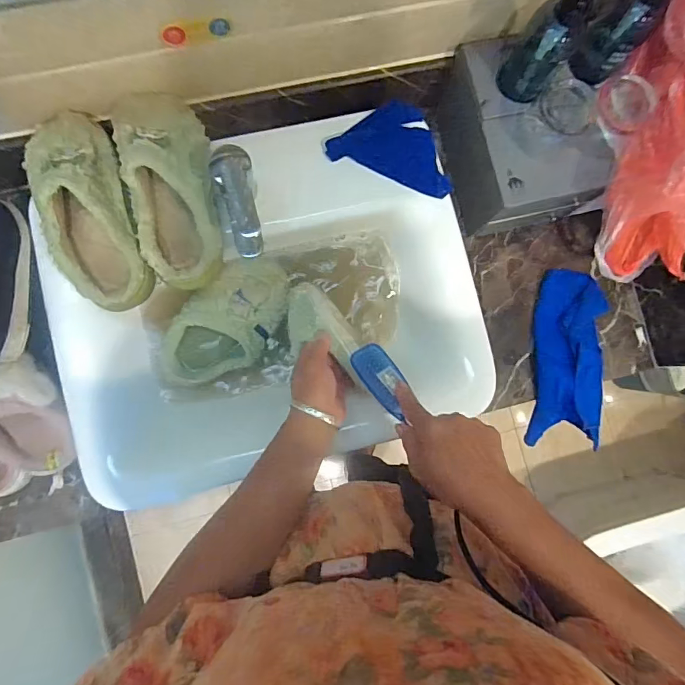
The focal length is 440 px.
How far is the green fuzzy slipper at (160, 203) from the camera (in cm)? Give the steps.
Edges: (151, 93), (192, 290)
Physical size parallel to the image plane ≈ 24.2 cm
Apparent size = √((192 - 151)² + (290 - 93)²) = 201 px
Distance = focal length × physical size / apparent size = 440 × 24.2 / 201 = 53.0 cm
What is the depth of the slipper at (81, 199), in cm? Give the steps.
Edges: (54, 116), (118, 312)
Physical size parallel to the image plane ≈ 24.8 cm
Apparent size = √((118 - 54)² + (312 - 116)²) = 206 px
Distance = focal length × physical size / apparent size = 440 × 24.8 / 206 = 53.0 cm
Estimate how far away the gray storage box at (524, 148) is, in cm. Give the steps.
Edges: (493, 38), (545, 219)
Physical size parallel to the image plane ≈ 27.5 cm
Apparent size = √((545 - 493)² + (219 - 38)²) = 188 px
Distance = focal length × physical size / apparent size = 440 × 27.5 / 188 = 64.4 cm
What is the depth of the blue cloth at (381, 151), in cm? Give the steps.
Edges: (323, 145), (451, 191)
Physical size parallel to the image plane ≈ 18.6 cm
Apparent size = √((451 - 323)² + (191 - 145)²) = 136 px
Distance = focal length × physical size / apparent size = 440 × 18.6 / 136 = 60.2 cm
